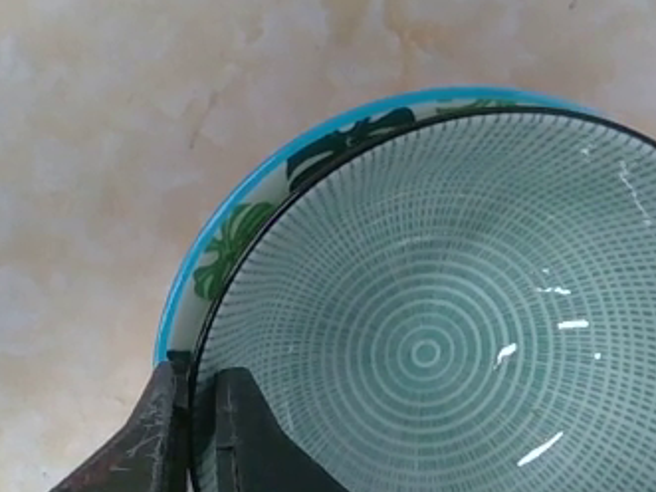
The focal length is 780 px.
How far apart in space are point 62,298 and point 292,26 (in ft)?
0.388

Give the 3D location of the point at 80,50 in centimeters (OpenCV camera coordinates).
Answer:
(-8.5, -6.7, 25.9)

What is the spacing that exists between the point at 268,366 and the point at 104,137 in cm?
12.5

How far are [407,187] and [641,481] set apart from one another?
0.260 feet

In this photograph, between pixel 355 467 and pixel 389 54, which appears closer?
pixel 355 467

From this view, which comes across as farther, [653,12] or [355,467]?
[653,12]

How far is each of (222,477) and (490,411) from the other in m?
0.104

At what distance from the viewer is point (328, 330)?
0.580 ft

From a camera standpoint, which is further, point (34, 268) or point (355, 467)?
point (34, 268)

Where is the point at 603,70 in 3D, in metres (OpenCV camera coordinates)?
(0.082, -0.053, 0.247)

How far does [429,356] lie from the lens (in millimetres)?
186

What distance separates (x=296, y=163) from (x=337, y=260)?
3.0 cm

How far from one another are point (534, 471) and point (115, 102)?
17.2cm

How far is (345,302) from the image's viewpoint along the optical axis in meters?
0.176

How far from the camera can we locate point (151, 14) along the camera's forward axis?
25.7 cm

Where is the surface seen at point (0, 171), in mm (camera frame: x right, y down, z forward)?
(-114, -26, 259)

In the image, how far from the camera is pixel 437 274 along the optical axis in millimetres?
181

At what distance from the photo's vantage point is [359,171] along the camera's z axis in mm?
154

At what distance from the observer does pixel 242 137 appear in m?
0.254

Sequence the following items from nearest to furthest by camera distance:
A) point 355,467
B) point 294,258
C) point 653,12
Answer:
1. point 294,258
2. point 355,467
3. point 653,12

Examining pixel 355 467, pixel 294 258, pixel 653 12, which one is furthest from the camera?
pixel 653 12

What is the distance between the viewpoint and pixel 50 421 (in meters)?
0.255

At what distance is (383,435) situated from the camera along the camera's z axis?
7.23 inches
